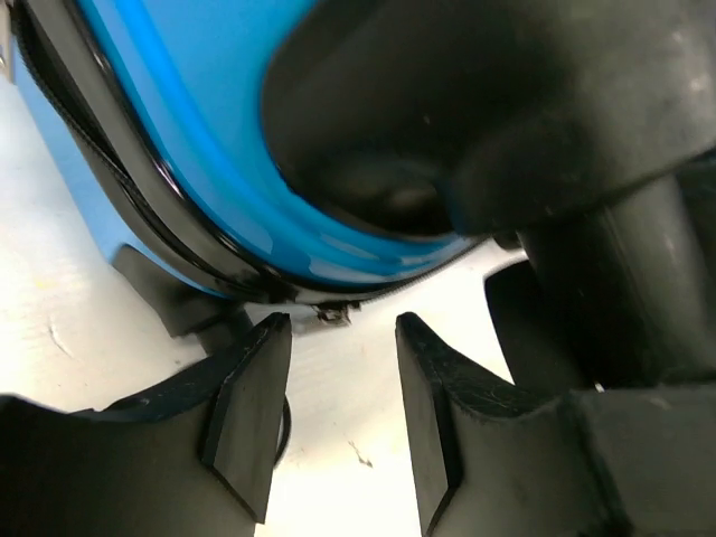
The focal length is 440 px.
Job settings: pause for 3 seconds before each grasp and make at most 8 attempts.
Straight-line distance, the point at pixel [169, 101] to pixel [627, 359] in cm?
9.9
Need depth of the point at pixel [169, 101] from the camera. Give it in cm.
8.8
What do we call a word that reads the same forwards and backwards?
A word that reads the same both ways is called a palindrome.
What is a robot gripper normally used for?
It is used for grasping and holding objects.
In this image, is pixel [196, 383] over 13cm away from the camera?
No
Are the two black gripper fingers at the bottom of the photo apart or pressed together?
Apart
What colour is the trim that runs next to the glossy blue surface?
The trim next to the glossy blue surface is black.
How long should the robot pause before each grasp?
It should pause for 3 seconds before each grasp.
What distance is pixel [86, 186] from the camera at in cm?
18.5
